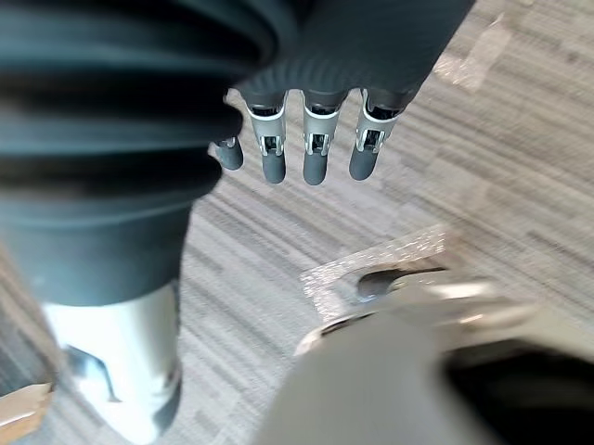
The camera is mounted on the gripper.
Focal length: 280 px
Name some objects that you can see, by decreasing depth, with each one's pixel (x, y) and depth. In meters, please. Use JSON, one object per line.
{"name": "clear plastic tape", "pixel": [330, 286], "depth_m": 0.586}
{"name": "clear plastic tape", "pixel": [470, 72], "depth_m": 0.552}

